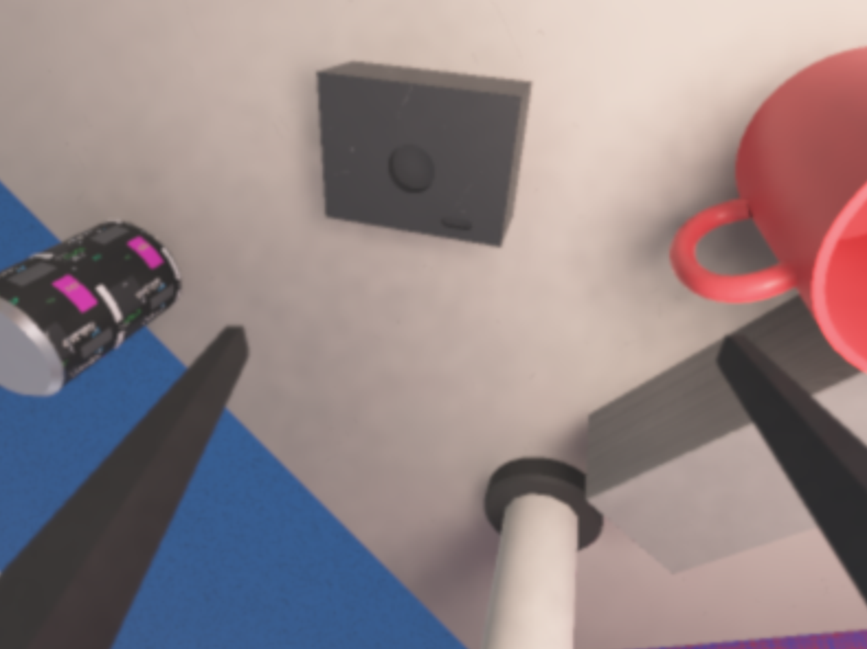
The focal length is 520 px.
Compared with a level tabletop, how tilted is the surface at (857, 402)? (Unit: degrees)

0°

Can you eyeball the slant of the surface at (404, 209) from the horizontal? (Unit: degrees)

0°

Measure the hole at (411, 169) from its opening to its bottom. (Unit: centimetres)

0.7cm

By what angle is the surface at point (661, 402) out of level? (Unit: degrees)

90°

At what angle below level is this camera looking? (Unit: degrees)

53°

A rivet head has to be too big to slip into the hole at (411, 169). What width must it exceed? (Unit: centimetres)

2.4cm

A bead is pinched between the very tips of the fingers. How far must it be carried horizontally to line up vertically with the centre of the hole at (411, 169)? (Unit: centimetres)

6.4cm

